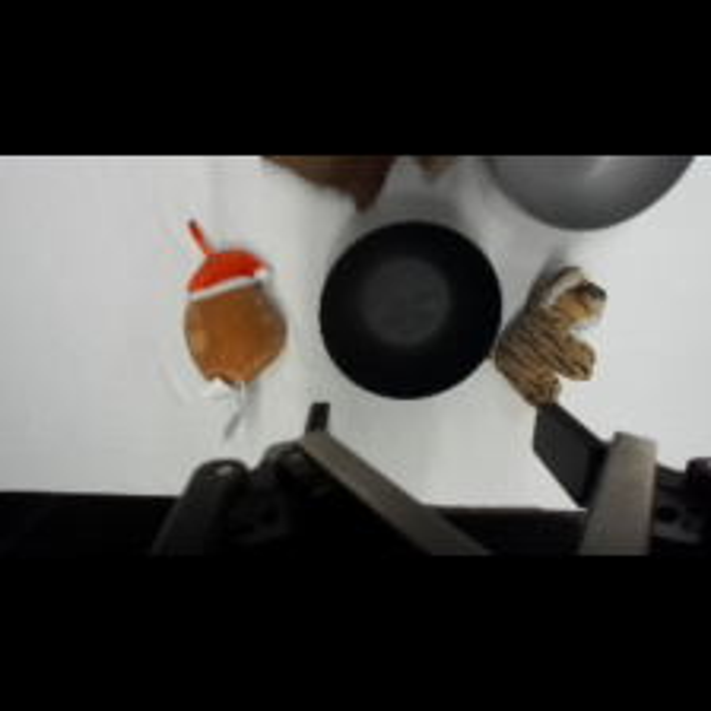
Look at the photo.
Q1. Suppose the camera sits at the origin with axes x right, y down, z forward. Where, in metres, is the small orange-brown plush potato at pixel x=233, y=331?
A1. -0.117, -0.027, 0.363

